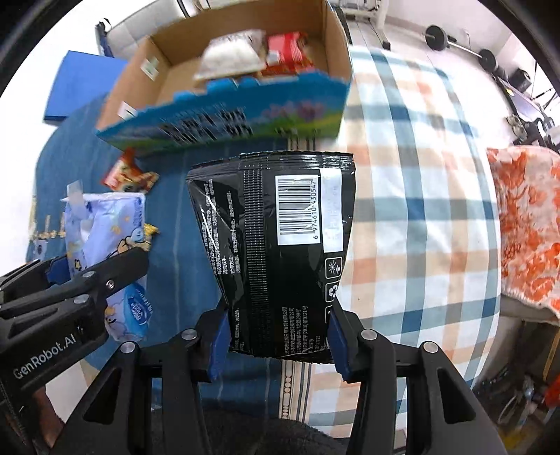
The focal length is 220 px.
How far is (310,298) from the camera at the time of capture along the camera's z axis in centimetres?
8.8

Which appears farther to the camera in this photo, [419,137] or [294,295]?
[419,137]

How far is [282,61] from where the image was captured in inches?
7.04

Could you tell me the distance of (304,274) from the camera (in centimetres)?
8.5

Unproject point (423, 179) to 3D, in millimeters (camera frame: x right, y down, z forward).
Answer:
(138, -55, 167)

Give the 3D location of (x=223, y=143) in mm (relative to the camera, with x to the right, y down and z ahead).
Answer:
(-58, -98, 206)

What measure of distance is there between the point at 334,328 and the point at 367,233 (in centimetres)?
12.0

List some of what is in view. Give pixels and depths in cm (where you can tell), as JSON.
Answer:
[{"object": "black snack bag", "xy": [273, 245], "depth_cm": 8.3}, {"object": "plaid sheet", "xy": [420, 217], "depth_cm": 16.9}, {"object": "orange-patterned cloth", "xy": [528, 224]}]

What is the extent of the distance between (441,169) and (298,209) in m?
0.184

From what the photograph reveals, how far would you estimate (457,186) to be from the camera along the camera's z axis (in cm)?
15.7

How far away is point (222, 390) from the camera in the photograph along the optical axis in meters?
0.218

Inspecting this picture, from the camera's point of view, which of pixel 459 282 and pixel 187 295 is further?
pixel 187 295

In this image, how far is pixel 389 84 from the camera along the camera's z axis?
17.1cm

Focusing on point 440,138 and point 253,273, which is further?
point 440,138

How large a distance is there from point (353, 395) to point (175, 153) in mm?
342

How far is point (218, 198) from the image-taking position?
8.0 cm

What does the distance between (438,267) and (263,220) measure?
0.181 metres

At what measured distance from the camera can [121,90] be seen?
0.165 m
